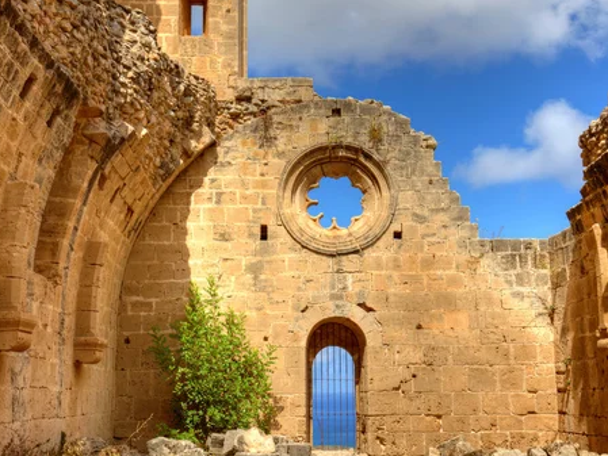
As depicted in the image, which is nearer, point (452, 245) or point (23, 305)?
point (23, 305)

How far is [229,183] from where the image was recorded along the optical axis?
529 inches

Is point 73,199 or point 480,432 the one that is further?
point 480,432

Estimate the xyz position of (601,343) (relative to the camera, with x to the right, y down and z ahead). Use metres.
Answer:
(3.63, 1.40, 10.82)

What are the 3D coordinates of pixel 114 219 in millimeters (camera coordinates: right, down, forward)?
(-2423, -105, 11607)

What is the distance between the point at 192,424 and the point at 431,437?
335cm

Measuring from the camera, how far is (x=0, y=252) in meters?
8.18

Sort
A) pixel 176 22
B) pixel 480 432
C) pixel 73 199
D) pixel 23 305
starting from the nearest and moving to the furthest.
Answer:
pixel 23 305 → pixel 73 199 → pixel 480 432 → pixel 176 22

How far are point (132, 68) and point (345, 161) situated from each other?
3.98 metres

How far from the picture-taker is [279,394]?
12829mm

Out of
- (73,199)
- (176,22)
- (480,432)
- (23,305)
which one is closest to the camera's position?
(23,305)

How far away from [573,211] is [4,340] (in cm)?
771

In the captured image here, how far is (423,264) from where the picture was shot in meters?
13.2

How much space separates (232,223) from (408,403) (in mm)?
3656

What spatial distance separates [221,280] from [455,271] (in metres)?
3.44

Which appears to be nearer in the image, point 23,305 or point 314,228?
point 23,305

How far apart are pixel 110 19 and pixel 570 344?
7521mm

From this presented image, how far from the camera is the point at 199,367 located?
12.4 meters

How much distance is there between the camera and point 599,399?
11.4 metres

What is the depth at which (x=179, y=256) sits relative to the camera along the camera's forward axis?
1316 cm

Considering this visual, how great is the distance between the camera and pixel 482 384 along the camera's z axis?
505 inches

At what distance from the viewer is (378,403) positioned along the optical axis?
42.0 feet

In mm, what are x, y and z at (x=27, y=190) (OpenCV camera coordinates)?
(-2521, -347, 8315)
